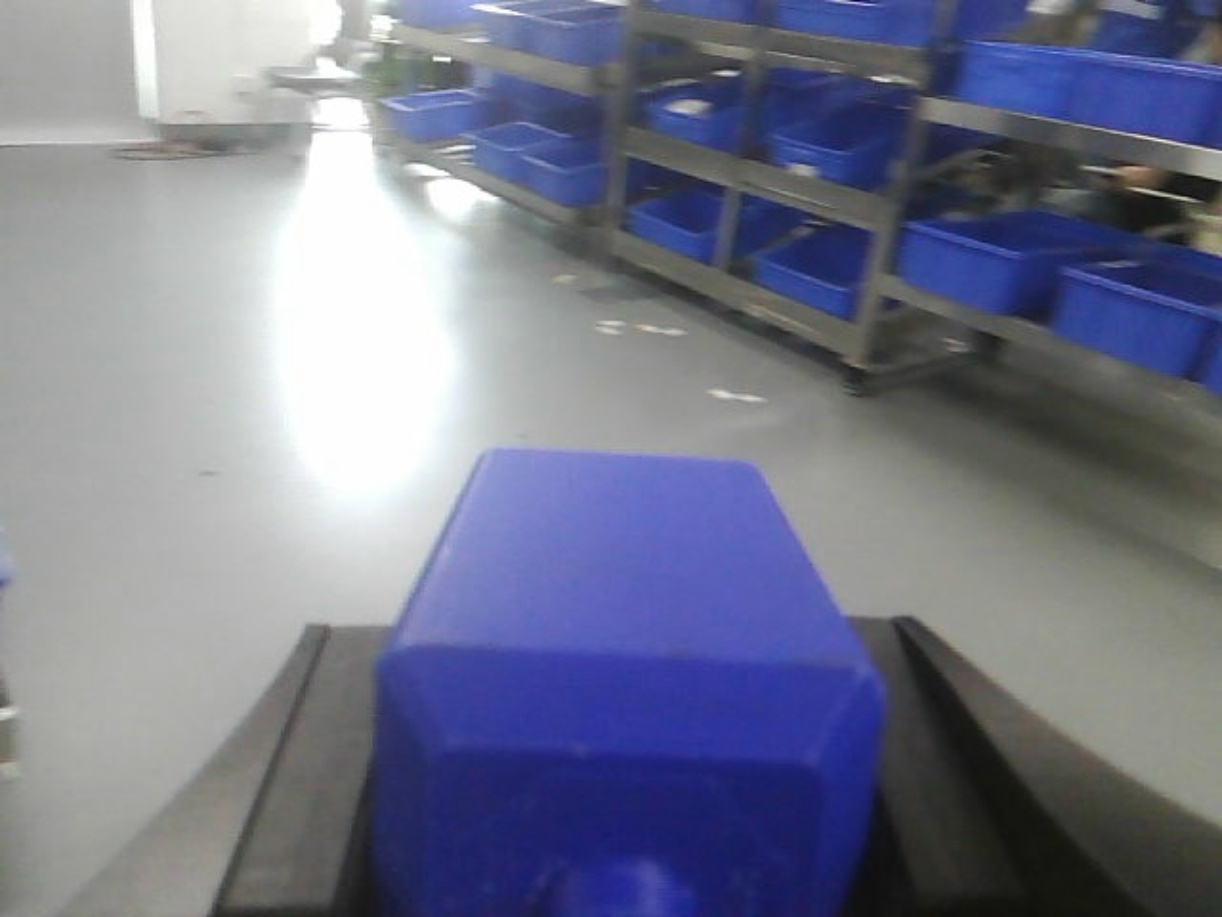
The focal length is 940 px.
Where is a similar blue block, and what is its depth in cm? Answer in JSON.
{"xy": [631, 692], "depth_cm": 7.6}
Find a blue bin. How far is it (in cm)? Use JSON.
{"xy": [999, 262], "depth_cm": 244.3}
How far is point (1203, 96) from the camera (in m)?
2.060
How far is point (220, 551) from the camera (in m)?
1.890
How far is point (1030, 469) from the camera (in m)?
2.439
